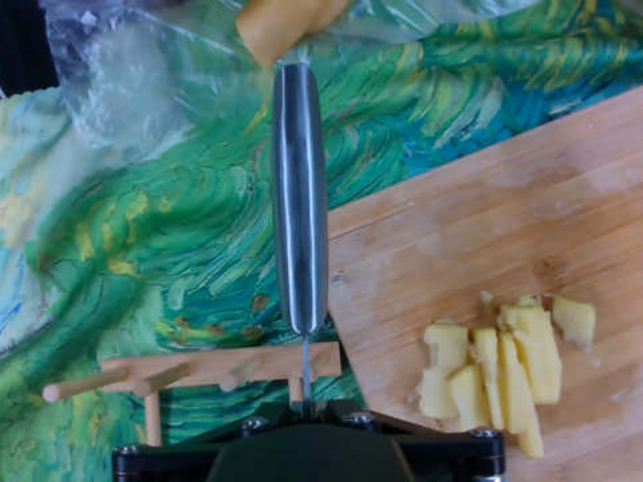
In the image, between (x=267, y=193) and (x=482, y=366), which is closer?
(x=482, y=366)

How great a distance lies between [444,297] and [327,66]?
0.557ft

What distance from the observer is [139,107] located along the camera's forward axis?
400mm

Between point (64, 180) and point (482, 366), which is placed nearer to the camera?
point (482, 366)

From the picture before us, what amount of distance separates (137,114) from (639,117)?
321 millimetres

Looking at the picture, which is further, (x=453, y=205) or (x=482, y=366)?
(x=453, y=205)

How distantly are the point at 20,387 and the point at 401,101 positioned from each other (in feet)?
1.030

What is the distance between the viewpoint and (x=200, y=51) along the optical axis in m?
0.405

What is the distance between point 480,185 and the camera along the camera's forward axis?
1.269 feet

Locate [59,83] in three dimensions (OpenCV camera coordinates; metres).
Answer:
(-0.168, -0.101, 0.389)

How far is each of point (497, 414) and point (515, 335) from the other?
0.047m

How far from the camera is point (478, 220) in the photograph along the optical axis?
1.263 ft

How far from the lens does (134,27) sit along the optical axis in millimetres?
398

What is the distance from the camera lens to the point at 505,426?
356 mm

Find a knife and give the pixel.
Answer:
[298, 201]

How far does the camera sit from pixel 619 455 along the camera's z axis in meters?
0.377

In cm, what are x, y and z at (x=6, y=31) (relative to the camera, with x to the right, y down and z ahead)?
(-20.7, -13.7, 39.7)

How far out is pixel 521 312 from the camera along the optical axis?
359 mm
